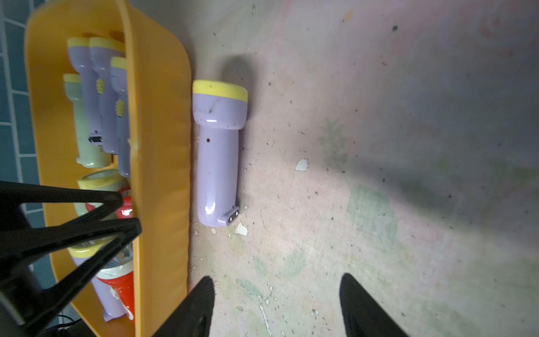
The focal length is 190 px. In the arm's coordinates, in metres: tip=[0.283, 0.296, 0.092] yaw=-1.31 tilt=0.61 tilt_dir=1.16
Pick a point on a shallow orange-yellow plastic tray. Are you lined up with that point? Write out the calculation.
Shallow orange-yellow plastic tray: pixel (64, 19)
Where the gripper would land if lowered straight down: (316, 228)
Error right in the image ≈ -0.236 m
Error up in the image ≈ 0.182 m
Image right, in the arm's axes = (cos(yaw), sin(yaw)) = (cos(-1.31), sin(-1.31)) = (0.258, -0.966)
Image up, in the arm's axes = (-sin(yaw), cos(yaw)) = (0.966, 0.258)
Move = error right · image right + error up · image up = -0.236 · (0.258, -0.966) + 0.182 · (0.966, 0.258) = (0.115, 0.275) m
Target = tip + move = (0.283, 0.296) + (0.115, 0.275) = (0.398, 0.571) m
Length of the move = √(0.115² + 0.275²) = 0.298 m
Lined up (within 0.02 m)? 0.298 ≥ 0.02, so no
